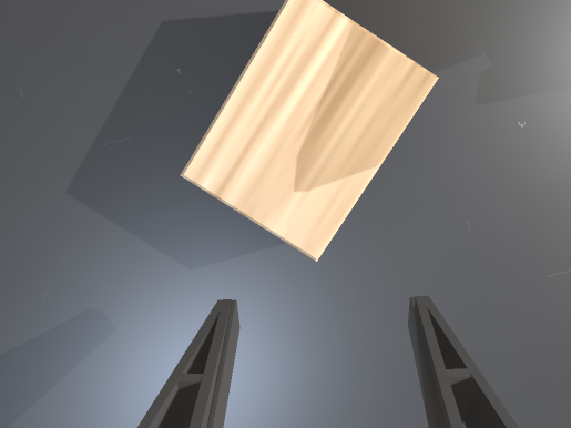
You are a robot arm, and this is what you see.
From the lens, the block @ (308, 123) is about 19.0 centimetres away.
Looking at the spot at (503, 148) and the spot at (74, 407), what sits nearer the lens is the spot at (503, 148).
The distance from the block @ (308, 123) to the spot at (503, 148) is 9.4 centimetres.
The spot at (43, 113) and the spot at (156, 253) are 7.7 centimetres apart.
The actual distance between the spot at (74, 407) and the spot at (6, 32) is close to 17.1 centimetres.
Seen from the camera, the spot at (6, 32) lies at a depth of 24.3 centimetres.
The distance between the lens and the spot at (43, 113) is 24.8 centimetres.
